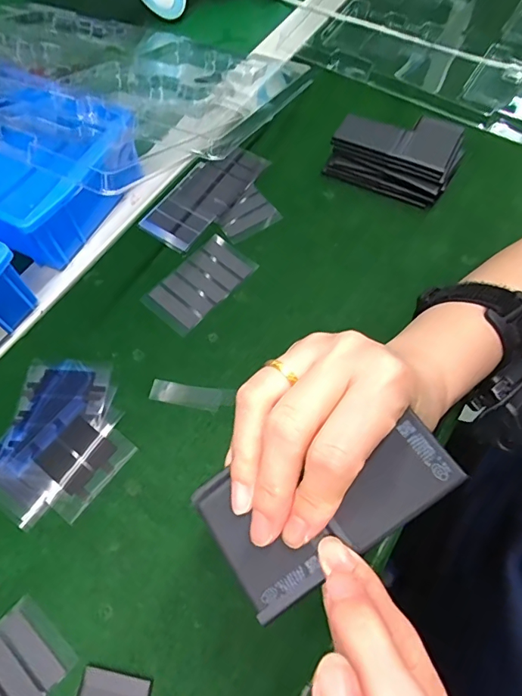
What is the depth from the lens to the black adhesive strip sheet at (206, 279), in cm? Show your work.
Edges: (162, 318), (236, 250)
Real size across the view ~ 8.1 cm
Apparent size = sqrt((236 - 162)**2 + (318 - 250)**2) = 100 px
Focal length ~ 460 px
Distance = focal length * real size / apparent size = 460 * 8.1 / 100 = 37.3 cm
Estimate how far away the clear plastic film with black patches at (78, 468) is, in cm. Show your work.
Edges: (119, 415), (20, 527)
Real size across the view ~ 10.0 cm
Apparent size = sqrt((119 - 20)**2 + (527 - 415)**2) = 149 px
Distance = focal length * real size / apparent size = 460 * 10.0 / 149 = 30.9 cm
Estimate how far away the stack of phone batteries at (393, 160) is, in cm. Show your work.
Edges: (335, 131), (455, 171)
Real size across the view ~ 10.9 cm
Apparent size = sqrt((455 - 335)**2 + (171 - 131)**2) = 126 px
Distance = focal length * real size / apparent size = 460 * 10.9 / 126 = 39.8 cm
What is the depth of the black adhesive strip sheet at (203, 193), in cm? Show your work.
Edges: (160, 241), (250, 152)
Real size across the view ~ 11.2 cm
Apparent size = sqrt((250 - 160)**2 + (241 - 152)**2) = 127 px
Distance = focal length * real size / apparent size = 460 * 11.2 / 127 = 40.6 cm
